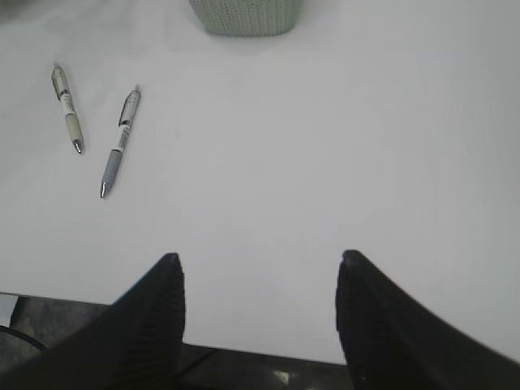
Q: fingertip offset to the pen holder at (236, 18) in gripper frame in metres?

0.018 left / 0.051 up / 0.414 forward

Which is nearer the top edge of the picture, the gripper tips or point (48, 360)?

the gripper tips

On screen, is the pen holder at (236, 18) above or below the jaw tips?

above

